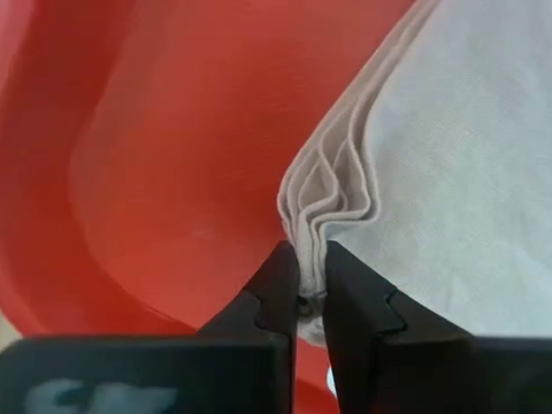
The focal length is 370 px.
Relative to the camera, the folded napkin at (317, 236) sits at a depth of 0.105 metres.
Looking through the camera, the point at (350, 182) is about 0.114 metres away.
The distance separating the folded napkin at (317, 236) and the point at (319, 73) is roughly 0.048 metres.
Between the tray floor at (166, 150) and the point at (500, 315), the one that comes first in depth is the tray floor at (166, 150).
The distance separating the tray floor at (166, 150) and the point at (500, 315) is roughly 0.130 metres.
